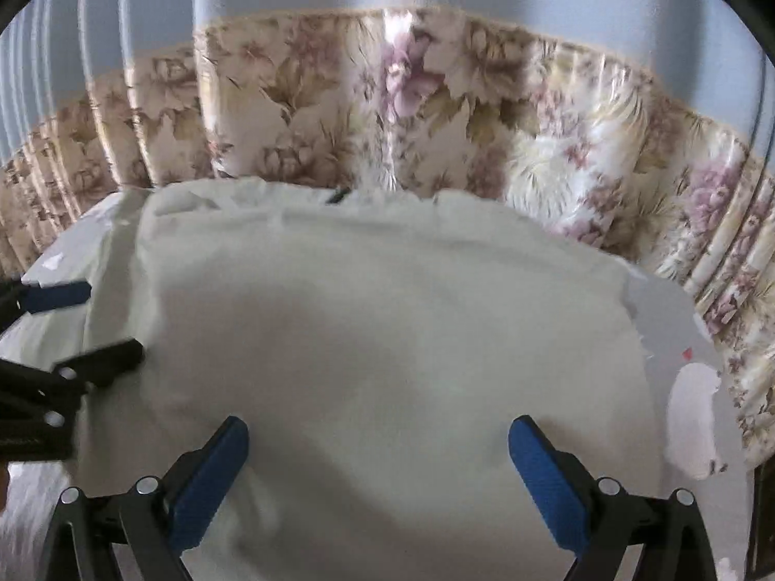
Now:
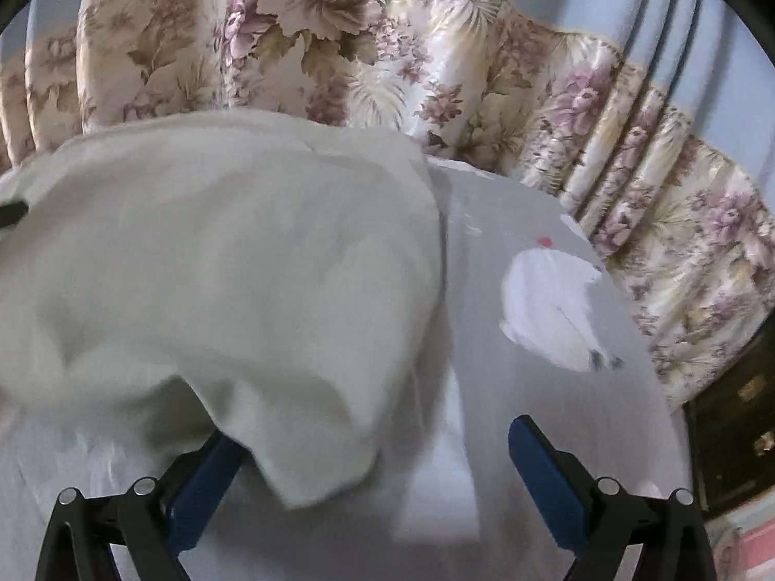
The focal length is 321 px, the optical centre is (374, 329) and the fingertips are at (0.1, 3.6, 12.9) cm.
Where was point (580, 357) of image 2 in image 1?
[702, 466]
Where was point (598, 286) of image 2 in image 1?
[719, 393]
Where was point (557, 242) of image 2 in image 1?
[695, 353]
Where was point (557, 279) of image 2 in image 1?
[693, 395]
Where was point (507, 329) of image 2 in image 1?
[665, 452]
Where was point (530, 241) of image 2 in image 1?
[680, 356]
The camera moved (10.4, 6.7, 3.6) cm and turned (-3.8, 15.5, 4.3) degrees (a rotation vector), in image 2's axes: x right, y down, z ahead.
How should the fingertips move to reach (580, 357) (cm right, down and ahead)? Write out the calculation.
Match in image 1: (702, 466)
Lens distortion: too large to triangulate
Estimated depth: about 17.4 cm
Right of the camera: about 13.2 cm
Down from the camera: about 1.8 cm
Offset = (right, down, depth) - fingertips = (13.2, 1.8, 17.4) - (0.1, 3.6, 12.9) = (13.1, -1.8, 4.5) cm
Between the fingers? no
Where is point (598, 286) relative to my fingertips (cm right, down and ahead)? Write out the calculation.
Match in image 1: (719, 393)
Lens distortion: too large to triangulate
Estimated depth: about 23.5 cm
Right of the camera: about 20.1 cm
Down from the camera: about -3.9 cm
Offset = (right, down, depth) - fingertips = (20.1, -3.9, 23.5) - (0.1, 3.6, 12.9) = (20.0, -7.5, 10.6) cm
Between the fingers? no
